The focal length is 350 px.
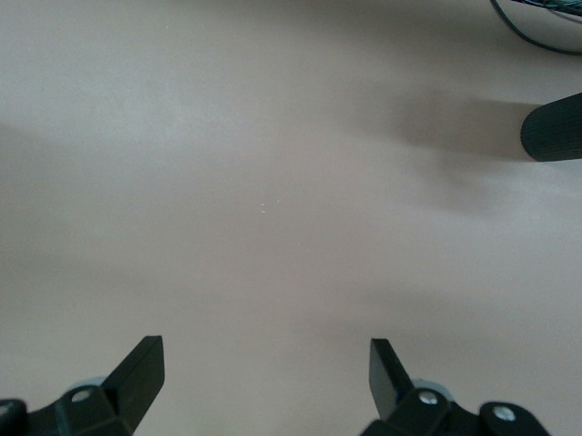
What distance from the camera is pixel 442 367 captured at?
63.4 cm

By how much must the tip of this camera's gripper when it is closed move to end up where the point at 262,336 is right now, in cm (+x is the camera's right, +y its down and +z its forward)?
(-4.5, 15.0, 46.4)

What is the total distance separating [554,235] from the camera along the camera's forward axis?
0.612 m

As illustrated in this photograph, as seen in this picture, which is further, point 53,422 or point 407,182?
point 407,182

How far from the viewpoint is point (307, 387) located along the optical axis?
0.637 m

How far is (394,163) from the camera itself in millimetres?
599

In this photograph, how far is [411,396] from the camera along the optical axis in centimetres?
10.7

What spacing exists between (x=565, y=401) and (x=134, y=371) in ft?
2.649

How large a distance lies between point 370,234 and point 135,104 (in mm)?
457

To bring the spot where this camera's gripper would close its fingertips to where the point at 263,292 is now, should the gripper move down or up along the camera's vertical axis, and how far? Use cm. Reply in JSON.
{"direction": "down", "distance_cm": 6.8}

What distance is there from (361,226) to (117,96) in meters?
0.469

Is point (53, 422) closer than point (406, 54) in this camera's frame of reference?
Yes

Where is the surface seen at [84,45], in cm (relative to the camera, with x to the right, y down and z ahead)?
(-34.8, -28.9, 58.0)

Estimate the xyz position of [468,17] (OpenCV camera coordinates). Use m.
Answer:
(0.290, -0.334, 0.577)

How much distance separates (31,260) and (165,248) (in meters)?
0.241

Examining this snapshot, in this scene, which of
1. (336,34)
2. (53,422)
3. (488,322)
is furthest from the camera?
(488,322)

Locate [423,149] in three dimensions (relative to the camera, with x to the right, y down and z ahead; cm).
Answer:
(22.1, -11.9, 59.7)

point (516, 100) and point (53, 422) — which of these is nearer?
point (53, 422)

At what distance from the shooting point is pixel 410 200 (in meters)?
0.605

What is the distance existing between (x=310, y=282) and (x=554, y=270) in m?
0.433

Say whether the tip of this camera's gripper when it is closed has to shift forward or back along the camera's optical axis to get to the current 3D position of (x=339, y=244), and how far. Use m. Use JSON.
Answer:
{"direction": "forward", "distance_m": 0.449}

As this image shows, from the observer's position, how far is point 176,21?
0.577 meters

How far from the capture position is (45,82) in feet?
1.921

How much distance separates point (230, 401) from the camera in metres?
0.639

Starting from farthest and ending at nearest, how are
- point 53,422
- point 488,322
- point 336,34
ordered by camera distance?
point 488,322, point 336,34, point 53,422

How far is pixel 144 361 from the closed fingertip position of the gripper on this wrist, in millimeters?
56

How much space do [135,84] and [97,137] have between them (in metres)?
0.110
